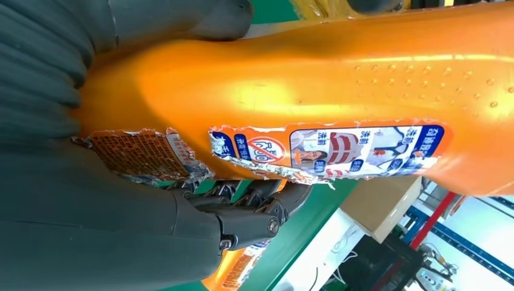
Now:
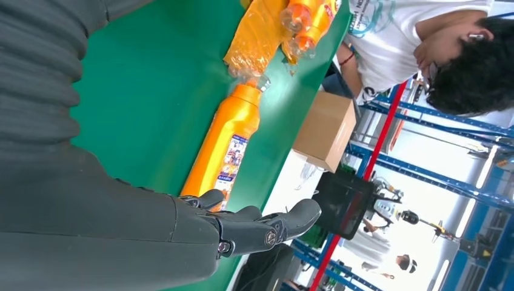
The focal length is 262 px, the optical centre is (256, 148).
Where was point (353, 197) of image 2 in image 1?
[394, 263]
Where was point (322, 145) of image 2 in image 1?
[374, 214]
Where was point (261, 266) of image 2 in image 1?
out of view
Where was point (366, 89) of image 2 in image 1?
hidden
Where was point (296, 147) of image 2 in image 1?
[344, 206]
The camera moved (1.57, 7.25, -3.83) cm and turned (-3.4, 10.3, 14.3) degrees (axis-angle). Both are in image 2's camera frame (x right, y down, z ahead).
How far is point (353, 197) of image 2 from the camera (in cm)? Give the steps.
Same point in image 1: (394, 263)
Lens distortion: small
With the camera's turn undone = (394, 263) rotated by (3.4, -10.3, -14.3) degrees = (356, 209)
Disparity in y = 209 - 197 = 12 px
Pixels from centre = 209 - 148 = 61 px
Depth = (focal length * move down - pixels from centre * move ahead) / disparity = (262 * 7.25 - 61 * (-3.83)) / 12 = (1899.5 - (-233.63)) / 12 = 2133.13 / 12 = 177.8 cm
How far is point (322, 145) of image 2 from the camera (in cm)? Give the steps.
Same point in image 1: (374, 214)
Lens distortion: small
With the camera's turn undone = (374, 214) rotated by (3.4, -10.3, -14.3) degrees = (330, 171)
Disparity in y = 171 - 145 = 26 px
Pixels from centre = 171 - 148 = 23 px
Depth = (focal length * move down - pixels from centre * move ahead) / disparity = (262 * 7.25 - 23 * (-3.83)) / 26 = (1899.5 - (-88.09)) / 26 = 1987.59 / 26 = 76.4 cm
